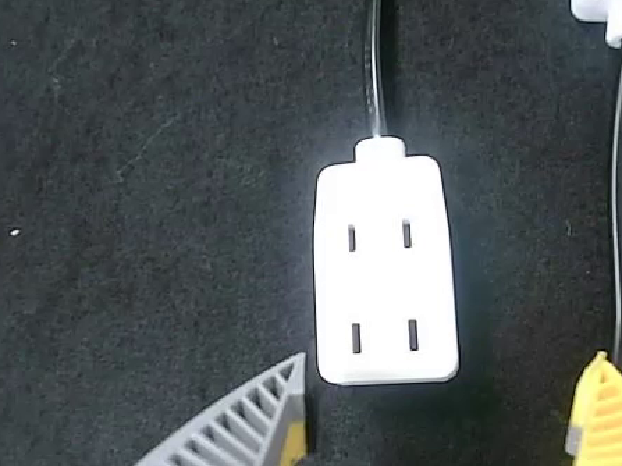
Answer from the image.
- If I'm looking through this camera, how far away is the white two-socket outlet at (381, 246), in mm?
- 133 millimeters
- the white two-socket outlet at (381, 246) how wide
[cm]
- 2.8 centimeters
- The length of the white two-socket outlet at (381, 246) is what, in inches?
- 2.2 inches
